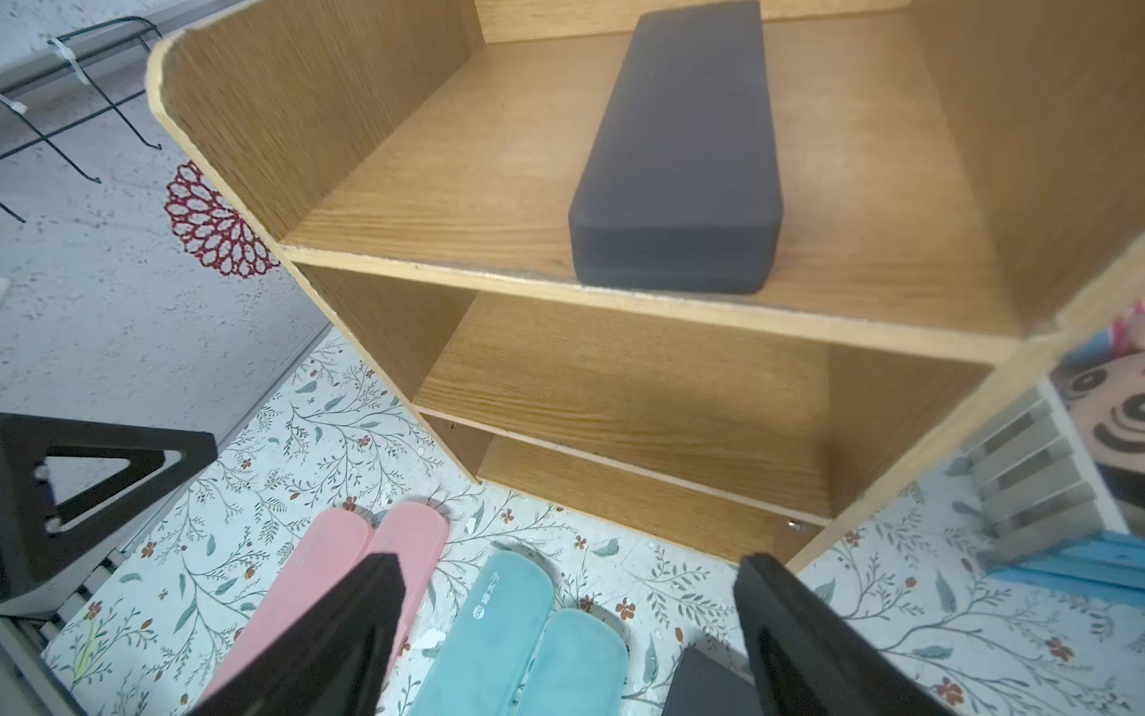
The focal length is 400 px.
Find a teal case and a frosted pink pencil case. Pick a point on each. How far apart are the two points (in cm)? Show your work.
Teal case: at (474, 675), depth ≈ 36.3 cm
Frosted pink pencil case: at (340, 538), depth ≈ 44.1 cm
Offset in the image plane ≈ 18.5 cm
Depth offset = 44.1 - 36.3 = 7.8 cm
Distance = √(offset in the image plane² + depth offset²) = √(18.5² + 7.8²) = 20.1 cm
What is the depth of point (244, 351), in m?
0.65
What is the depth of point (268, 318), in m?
0.68
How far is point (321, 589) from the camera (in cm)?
41.4
